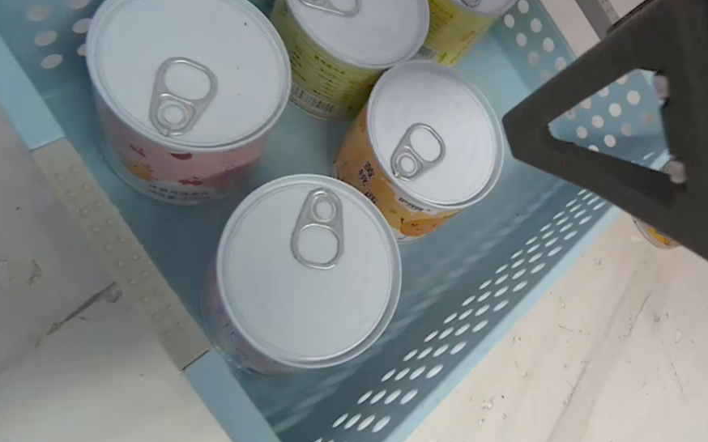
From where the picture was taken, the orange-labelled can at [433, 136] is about 27 cm away.
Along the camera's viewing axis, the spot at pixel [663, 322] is 37 cm out.
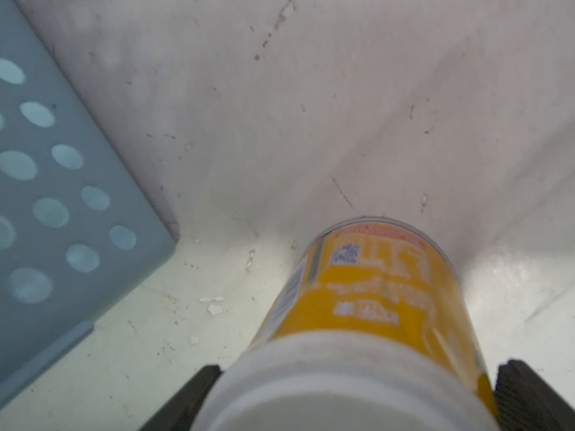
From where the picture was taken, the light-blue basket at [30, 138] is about 12 cm away.
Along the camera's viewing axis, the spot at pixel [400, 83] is 11 cm out.
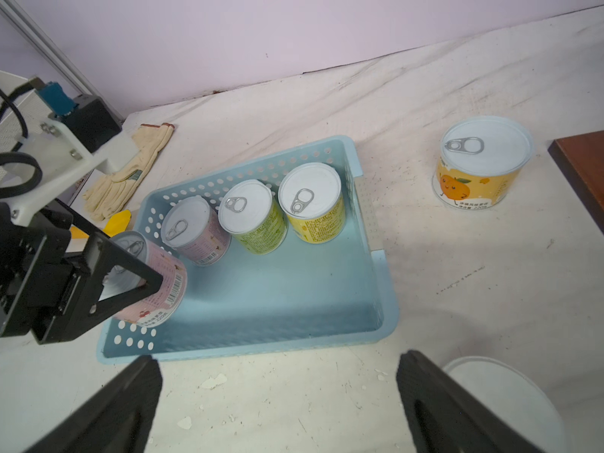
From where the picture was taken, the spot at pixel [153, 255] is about 23 cm away.
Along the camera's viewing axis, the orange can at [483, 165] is 27 cm out.
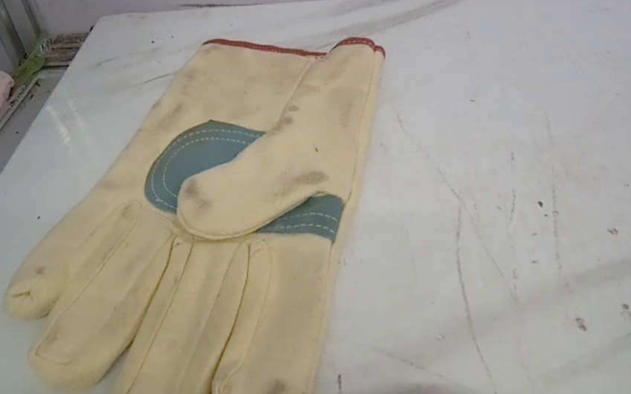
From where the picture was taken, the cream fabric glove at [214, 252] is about 22 cm away.
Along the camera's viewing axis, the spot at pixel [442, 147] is 28 cm out.
